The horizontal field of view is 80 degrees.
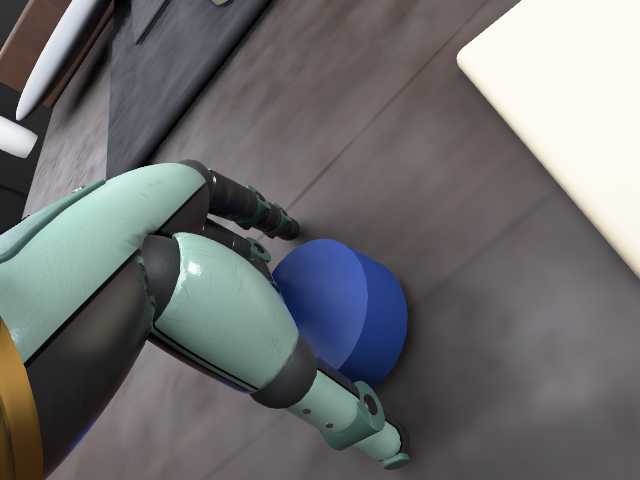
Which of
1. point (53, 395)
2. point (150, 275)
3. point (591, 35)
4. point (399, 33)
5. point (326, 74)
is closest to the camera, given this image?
point (53, 395)

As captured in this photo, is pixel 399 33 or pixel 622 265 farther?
pixel 399 33

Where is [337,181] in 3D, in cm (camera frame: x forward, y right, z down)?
(18.4, 0.8, -2.8)

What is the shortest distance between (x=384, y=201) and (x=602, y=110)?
0.252 ft

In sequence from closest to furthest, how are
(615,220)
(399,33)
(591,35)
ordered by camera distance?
(615,220) → (591,35) → (399,33)

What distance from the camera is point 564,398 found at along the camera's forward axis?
0.318 ft

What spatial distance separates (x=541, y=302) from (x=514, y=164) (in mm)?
48

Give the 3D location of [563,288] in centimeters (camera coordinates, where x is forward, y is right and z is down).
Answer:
(10.6, 6.8, 1.3)

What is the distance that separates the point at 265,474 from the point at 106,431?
0.143 metres

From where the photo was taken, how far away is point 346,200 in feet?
0.573

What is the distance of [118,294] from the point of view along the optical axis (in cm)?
6.3

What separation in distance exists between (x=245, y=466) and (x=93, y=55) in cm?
109.6

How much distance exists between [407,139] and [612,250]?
0.088 meters

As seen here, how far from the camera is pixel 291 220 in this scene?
0.579 ft

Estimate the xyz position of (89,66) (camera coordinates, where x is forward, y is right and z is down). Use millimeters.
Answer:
(914, -552, -416)

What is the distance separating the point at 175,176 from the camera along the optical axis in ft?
0.320

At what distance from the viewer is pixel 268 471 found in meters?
0.146

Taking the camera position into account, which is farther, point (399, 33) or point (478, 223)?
point (399, 33)

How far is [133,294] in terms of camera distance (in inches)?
2.57

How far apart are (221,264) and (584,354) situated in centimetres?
9.3

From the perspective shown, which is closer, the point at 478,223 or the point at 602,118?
the point at 602,118

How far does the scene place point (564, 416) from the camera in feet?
0.313

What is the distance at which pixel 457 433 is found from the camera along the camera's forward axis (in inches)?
4.31
